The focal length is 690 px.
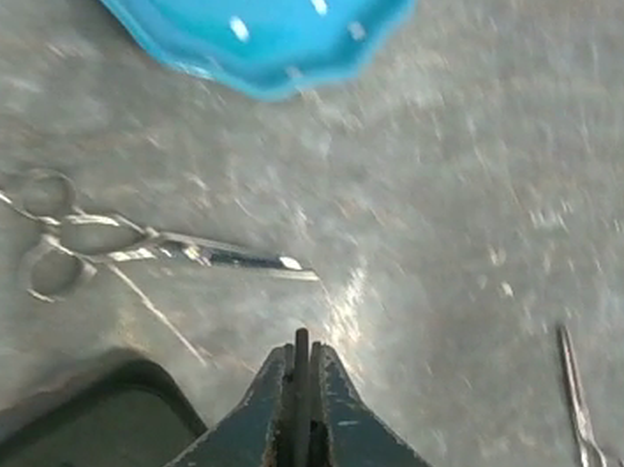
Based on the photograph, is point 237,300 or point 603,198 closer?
point 237,300

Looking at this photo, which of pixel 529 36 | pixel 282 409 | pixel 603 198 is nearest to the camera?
pixel 282 409

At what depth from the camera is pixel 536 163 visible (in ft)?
1.488

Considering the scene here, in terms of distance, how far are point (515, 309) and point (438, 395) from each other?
0.081 metres

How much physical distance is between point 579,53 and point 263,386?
0.425 m

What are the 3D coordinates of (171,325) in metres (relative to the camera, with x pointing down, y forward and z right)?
(0.044, 0.329, -0.067)

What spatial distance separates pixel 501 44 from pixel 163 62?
0.228 m

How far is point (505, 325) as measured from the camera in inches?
17.58

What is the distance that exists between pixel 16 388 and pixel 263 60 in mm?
187

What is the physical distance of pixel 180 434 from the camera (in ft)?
1.040

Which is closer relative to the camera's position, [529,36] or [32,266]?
[32,266]

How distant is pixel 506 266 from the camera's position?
445 millimetres

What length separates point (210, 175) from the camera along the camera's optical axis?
33.7 cm

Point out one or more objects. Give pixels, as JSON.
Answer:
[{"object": "thin black comb", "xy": [302, 340]}]

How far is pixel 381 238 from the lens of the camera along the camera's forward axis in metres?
0.391

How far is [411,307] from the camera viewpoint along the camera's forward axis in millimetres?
405

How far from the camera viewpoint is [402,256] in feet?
1.311

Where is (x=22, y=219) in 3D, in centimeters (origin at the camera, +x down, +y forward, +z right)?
(-0.6, 29.3, -12.3)
